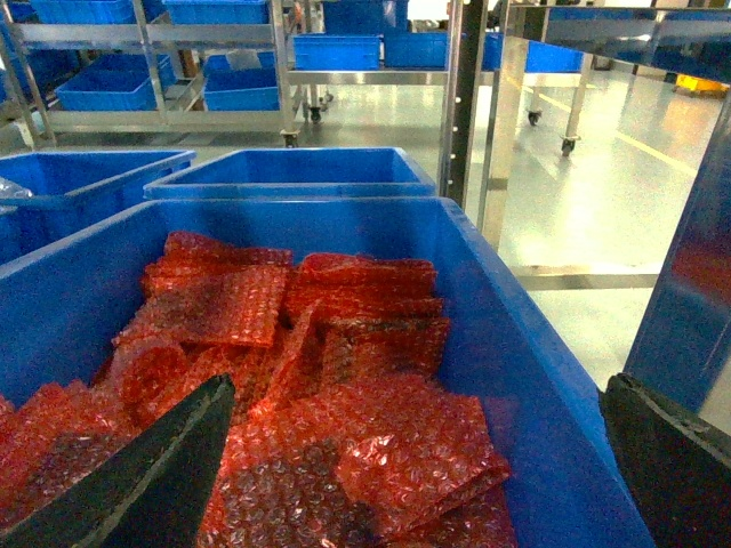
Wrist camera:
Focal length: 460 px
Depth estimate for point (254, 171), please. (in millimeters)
Looks like 973 millimeters.
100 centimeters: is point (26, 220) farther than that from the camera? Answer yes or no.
no
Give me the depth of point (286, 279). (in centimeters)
That's 45.4 centimeters.
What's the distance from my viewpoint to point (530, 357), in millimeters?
Looks like 218 millimeters.
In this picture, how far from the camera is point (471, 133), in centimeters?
79.0 centimeters.
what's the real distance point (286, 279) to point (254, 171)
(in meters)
Roughly 0.593 meters.
